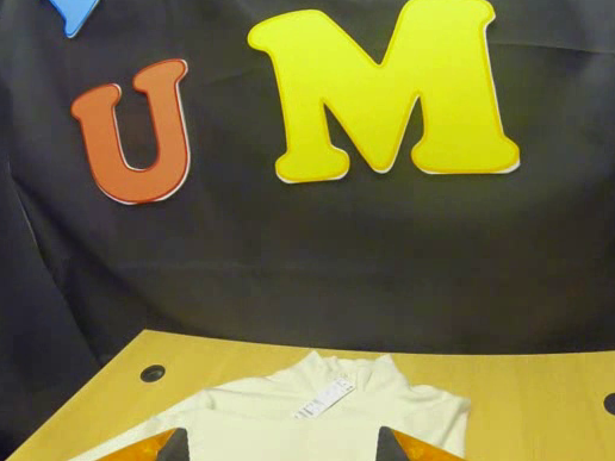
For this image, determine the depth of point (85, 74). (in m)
~0.650 m
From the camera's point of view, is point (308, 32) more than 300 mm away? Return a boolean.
True
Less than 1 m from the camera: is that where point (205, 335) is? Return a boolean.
True
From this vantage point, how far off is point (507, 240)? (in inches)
~21.1 in
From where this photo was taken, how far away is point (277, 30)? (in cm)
~52.3 cm
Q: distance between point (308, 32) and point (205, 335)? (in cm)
~72.2 cm
